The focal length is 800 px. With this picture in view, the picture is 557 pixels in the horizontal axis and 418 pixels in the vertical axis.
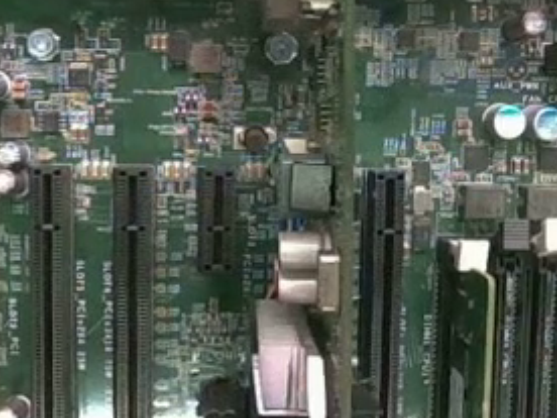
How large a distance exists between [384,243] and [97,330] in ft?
0.245

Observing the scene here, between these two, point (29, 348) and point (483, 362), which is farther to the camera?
point (29, 348)

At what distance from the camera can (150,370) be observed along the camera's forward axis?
0.201m

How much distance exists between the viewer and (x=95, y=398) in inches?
7.91

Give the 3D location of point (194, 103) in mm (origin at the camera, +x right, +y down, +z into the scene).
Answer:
(-21, -26, 195)

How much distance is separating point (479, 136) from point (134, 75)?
0.087 meters

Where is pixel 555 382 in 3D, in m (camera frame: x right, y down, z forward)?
(0.070, 0.044, 0.205)

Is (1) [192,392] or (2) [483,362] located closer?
(2) [483,362]

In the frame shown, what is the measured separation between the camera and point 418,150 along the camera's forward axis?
20.0 cm

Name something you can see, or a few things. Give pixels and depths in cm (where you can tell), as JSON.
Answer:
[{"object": "motherboard", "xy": [549, 148], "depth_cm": 20.2}, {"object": "gpu", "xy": [301, 267]}]

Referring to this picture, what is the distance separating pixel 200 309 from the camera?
0.201 m

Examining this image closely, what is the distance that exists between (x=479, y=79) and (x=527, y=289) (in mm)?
54

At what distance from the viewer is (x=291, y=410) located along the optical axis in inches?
5.01

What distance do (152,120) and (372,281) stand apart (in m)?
0.068

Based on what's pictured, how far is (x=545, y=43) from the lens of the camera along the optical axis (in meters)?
0.198

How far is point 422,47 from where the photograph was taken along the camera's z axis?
0.648 feet

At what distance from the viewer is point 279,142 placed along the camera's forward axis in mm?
198
